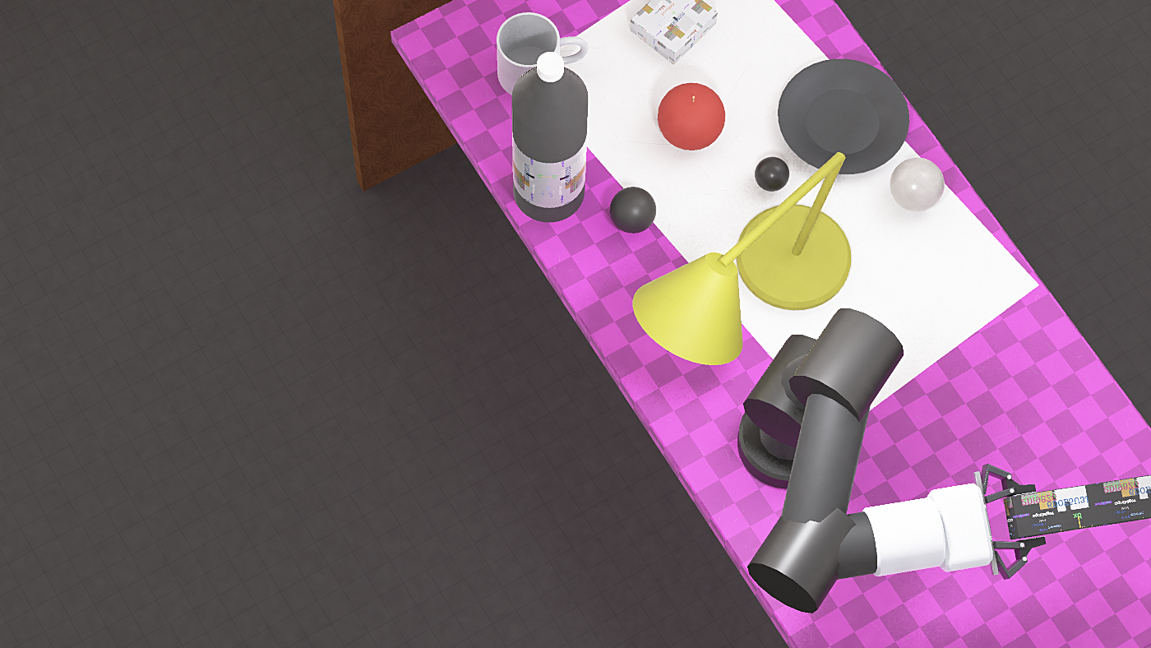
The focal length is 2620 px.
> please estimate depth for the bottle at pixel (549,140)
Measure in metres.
About 3.01 m
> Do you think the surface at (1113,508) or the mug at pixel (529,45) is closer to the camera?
The surface at (1113,508)
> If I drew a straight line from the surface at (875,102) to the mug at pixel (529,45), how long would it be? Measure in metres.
About 0.44 m
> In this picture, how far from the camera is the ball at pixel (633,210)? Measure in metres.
About 3.15 m
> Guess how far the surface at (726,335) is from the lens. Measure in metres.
About 2.93 m
